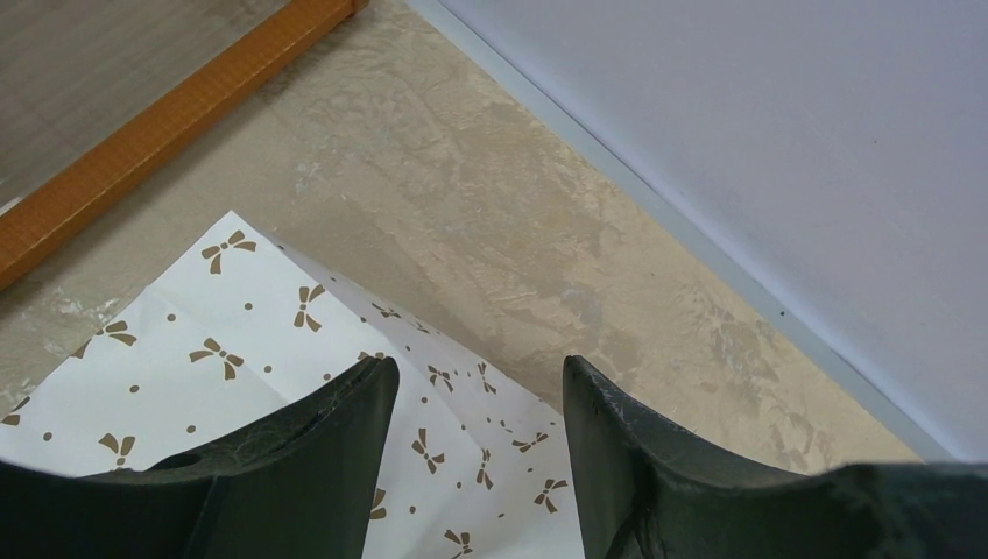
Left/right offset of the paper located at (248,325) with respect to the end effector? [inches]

left by 3.3 in

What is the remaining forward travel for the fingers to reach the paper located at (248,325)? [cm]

~2.9 cm

